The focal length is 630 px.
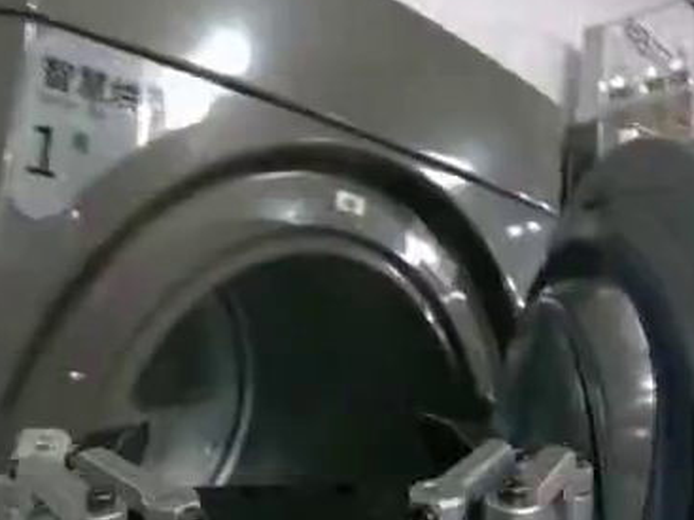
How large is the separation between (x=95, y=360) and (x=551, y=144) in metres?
0.573

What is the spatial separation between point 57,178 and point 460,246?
412 mm

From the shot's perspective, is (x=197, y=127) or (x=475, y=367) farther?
(x=475, y=367)

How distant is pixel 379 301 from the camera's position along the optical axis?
25.13 inches

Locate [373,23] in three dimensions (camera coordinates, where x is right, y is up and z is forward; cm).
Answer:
(2.2, 21.2, 57.7)

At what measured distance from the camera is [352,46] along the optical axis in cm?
55.8

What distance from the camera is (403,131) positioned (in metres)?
0.596

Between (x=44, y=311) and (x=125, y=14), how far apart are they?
0.701ft

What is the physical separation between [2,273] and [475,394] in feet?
1.586

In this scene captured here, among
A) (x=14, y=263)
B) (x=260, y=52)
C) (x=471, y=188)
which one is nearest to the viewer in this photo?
(x=14, y=263)

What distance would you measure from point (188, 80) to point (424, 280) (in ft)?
1.040

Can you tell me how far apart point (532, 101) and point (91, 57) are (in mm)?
502

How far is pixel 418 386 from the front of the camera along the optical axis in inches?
26.26

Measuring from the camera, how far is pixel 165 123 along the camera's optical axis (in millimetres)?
442

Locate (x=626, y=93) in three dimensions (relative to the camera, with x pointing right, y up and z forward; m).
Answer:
(0.965, 0.578, 2.350)

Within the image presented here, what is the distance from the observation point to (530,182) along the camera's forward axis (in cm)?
73.5

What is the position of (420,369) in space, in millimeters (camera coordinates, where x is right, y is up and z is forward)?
(75, -115, 666)

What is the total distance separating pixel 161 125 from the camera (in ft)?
1.442

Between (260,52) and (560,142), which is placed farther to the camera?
(560,142)

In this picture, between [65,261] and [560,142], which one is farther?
[560,142]

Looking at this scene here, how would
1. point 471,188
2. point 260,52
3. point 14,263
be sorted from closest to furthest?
point 14,263 < point 260,52 < point 471,188

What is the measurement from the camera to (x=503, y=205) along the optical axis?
0.702 meters

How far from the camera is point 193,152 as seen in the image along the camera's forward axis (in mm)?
455
